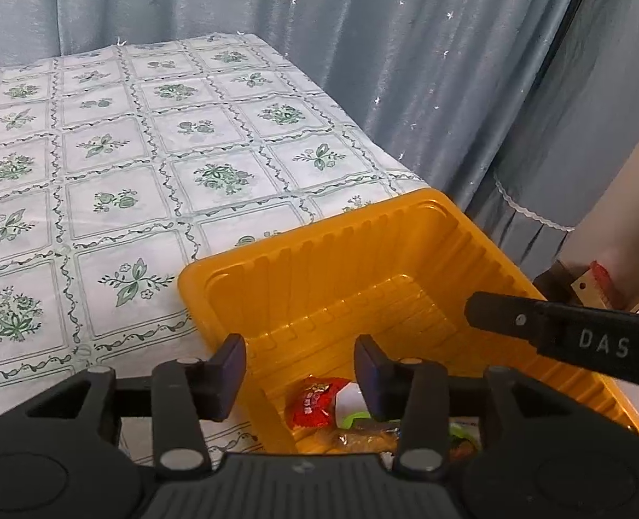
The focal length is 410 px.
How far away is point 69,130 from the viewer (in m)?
0.353

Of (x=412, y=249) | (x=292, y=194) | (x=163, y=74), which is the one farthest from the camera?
(x=163, y=74)

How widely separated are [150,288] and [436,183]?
1.216 metres

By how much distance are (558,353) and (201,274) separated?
0.176 metres

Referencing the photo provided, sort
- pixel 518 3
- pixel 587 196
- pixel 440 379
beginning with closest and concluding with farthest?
pixel 440 379
pixel 518 3
pixel 587 196

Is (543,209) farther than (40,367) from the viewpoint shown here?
Yes

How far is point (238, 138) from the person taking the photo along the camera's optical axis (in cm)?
39.9

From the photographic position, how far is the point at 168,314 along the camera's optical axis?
260mm

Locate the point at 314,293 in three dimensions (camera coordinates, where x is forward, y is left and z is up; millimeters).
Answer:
(277, 4, -23)

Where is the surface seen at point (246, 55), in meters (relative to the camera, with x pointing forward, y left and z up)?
(0.538, 0.105, 0.298)

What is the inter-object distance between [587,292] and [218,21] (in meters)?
1.348

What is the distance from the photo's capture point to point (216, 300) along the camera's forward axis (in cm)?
22.5

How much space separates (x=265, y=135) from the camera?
41.3 centimetres

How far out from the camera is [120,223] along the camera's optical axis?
0.296 m

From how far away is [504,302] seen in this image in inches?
7.11

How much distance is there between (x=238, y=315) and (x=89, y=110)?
1.040 ft

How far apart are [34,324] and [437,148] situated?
1218 mm

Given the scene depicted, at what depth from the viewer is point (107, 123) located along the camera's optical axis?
1.219ft

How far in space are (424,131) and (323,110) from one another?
82.0 cm

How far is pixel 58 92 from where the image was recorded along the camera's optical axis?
0.395m

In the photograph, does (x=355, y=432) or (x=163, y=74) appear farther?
(x=163, y=74)

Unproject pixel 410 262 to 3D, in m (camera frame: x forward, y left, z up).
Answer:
(0.325, -0.073, -0.002)
